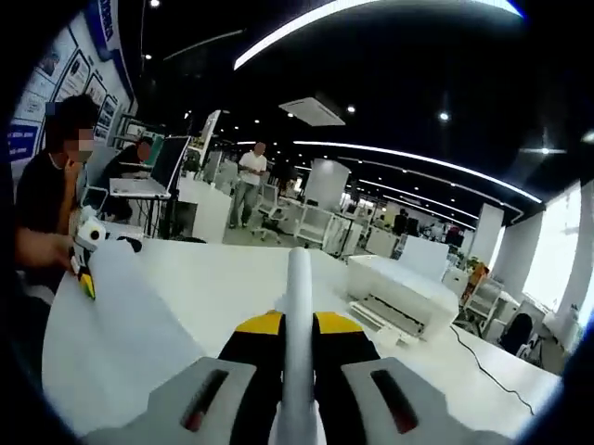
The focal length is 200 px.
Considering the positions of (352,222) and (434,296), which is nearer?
(434,296)

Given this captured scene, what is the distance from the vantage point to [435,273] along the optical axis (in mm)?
656

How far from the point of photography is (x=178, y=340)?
0.838 ft

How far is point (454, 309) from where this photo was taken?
39.0 centimetres

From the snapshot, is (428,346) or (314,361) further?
(428,346)

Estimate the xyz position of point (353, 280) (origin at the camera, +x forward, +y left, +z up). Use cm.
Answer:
(65.6, -19.6, -19.7)

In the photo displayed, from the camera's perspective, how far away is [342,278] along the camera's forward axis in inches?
32.84

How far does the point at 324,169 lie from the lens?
17.684ft

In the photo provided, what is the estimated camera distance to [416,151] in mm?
3341

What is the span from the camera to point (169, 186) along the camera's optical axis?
63.3cm

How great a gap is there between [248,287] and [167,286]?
232 mm

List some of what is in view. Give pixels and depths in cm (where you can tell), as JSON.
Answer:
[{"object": "standing person", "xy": [249, 176]}, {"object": "laptop", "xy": [153, 176], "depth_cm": 75.6}, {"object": "papers", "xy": [297, 306], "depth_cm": 10.0}, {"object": "white printer", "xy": [399, 292], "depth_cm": 52.9}, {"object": "thin cable", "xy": [479, 365]}]

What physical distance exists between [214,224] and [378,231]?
4.361m

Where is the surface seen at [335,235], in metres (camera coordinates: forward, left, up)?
(3.434, -0.669, -0.195)

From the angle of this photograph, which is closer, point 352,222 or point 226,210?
point 226,210

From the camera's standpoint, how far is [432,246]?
0.717 m

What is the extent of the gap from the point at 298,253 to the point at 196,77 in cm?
86.0

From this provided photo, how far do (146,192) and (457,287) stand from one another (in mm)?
3329
